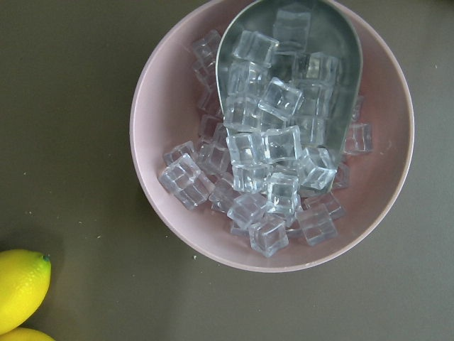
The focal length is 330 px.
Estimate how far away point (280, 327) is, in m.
0.330
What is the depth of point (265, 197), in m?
0.249
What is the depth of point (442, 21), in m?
0.320
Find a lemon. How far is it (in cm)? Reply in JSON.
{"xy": [18, 287], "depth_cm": 28.1}
